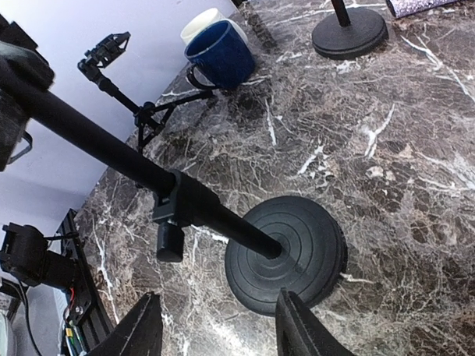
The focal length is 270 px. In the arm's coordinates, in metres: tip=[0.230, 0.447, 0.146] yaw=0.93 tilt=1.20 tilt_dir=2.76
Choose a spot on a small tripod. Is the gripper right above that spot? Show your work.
Small tripod: pixel (113, 44)
Spot straight below the gripper: (313, 321)
Error right in the picture ~ -0.176 m
Error up in the picture ~ 0.380 m
Picture right, in the arm's axes = (cos(yaw), sin(yaw)) = (cos(0.93), sin(0.93)) = (0.598, 0.802)
Picture up, in the arm's axes = (-sin(yaw), cos(yaw)) = (-0.802, 0.598)
Move = error right * picture right + error up * picture up = -0.176 * (0.598, 0.802) + 0.380 * (-0.802, 0.598) = (-0.410, 0.086) m
Target = tip + move = (0.230, 0.447) + (-0.410, 0.086) = (-0.180, 0.533) m
Distance to move = sqrt((-0.410)**2 + 0.086**2) = 0.419 m
Lined up (within 0.02 m)? 0.419 >= 0.02, so no
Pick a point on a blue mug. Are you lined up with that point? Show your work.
Blue mug: pixel (219, 52)
Spot straight below the gripper: (313, 321)
Error right in the picture ~ -0.037 m
Error up in the picture ~ 0.339 m
Picture right, in the arm's axes = (cos(yaw), sin(yaw)) = (cos(0.93), sin(0.93)) = (0.598, 0.802)
Picture up, in the arm's axes = (-sin(yaw), cos(yaw)) = (-0.802, 0.598)
Move = error right * picture right + error up * picture up = -0.037 * (0.598, 0.802) + 0.339 * (-0.802, 0.598) = (-0.294, 0.173) m
Target = tip + move = (0.230, 0.447) + (-0.294, 0.173) = (-0.064, 0.620) m
Distance to move = sqrt((-0.294)**2 + 0.173**2) = 0.341 m
Lined up (within 0.02 m)? 0.341 >= 0.02, so no
